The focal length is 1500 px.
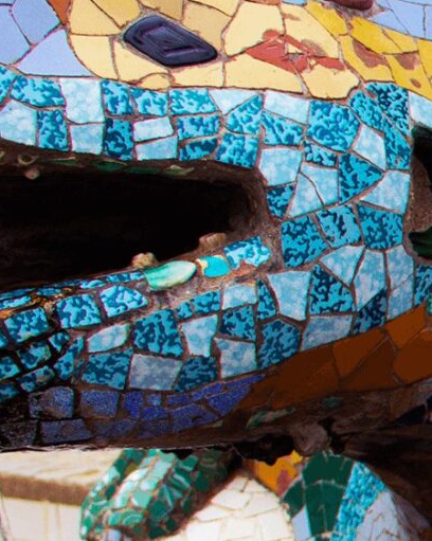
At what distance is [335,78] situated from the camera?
4.33 feet

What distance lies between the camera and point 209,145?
4.05 ft

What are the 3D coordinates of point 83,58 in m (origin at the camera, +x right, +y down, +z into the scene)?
(-0.11, -0.17, 1.21)

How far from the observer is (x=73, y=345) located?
1.19 m

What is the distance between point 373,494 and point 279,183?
0.76m

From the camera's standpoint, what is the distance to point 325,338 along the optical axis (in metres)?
1.32

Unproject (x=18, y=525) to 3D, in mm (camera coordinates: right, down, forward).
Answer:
(-413, 534, 3124)

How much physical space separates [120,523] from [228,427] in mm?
784

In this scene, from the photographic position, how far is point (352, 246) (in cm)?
131

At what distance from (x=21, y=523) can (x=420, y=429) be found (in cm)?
177

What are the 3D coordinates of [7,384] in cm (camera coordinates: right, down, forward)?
(-16, 9, 119)

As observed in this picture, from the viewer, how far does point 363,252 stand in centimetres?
132

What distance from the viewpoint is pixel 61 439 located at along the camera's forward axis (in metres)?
1.23

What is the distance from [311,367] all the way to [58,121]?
327 mm

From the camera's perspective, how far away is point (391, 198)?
1331 mm

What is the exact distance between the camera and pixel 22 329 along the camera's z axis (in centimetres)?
118

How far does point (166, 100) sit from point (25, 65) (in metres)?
0.12

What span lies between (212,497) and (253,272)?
94 centimetres
